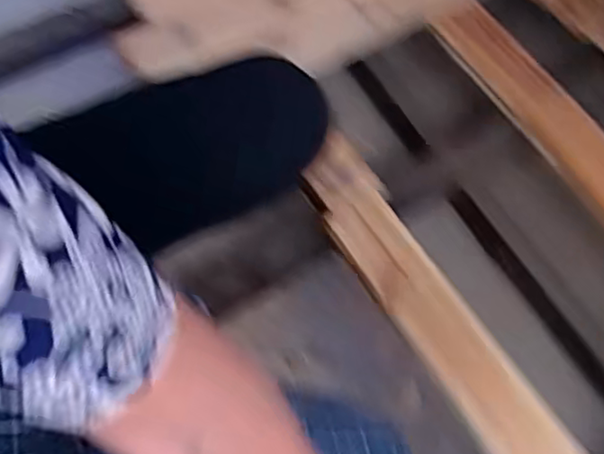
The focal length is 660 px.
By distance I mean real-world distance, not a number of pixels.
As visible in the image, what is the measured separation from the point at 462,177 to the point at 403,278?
0.700ft

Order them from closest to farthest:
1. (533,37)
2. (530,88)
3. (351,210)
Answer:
(351,210), (530,88), (533,37)

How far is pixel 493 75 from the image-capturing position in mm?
847

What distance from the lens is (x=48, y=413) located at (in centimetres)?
26.1

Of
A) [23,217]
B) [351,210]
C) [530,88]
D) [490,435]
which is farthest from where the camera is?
[530,88]

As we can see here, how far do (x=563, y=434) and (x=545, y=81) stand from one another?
0.448m

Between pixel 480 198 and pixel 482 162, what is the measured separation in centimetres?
4.7

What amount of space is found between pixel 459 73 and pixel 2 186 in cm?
73.1

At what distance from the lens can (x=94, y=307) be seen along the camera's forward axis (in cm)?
25.2

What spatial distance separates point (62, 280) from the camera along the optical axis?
0.243 meters

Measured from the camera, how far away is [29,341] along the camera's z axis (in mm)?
237

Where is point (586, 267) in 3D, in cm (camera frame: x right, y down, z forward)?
(36.7, 5.2, 80.9)

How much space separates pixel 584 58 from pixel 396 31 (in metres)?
0.268

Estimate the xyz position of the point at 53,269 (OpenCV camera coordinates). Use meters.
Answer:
(-0.084, 0.015, 0.240)

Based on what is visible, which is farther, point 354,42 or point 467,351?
point 354,42

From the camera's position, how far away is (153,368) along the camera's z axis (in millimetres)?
275

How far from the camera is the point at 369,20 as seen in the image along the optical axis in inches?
35.07

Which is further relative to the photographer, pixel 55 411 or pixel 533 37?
pixel 533 37

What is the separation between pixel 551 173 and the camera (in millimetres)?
805

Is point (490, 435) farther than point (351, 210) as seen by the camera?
No

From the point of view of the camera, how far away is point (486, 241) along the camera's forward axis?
0.849m

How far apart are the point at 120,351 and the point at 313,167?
1.759 ft

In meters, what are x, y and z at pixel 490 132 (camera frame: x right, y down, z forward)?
(0.248, -0.124, 0.841)
